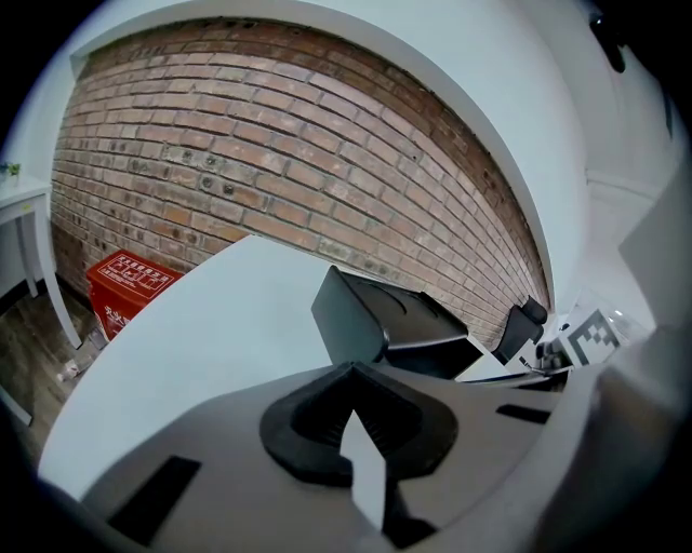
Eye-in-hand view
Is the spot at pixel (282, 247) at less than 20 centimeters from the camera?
no
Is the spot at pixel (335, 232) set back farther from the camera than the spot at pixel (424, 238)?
no
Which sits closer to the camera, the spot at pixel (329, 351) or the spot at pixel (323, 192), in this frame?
The spot at pixel (329, 351).
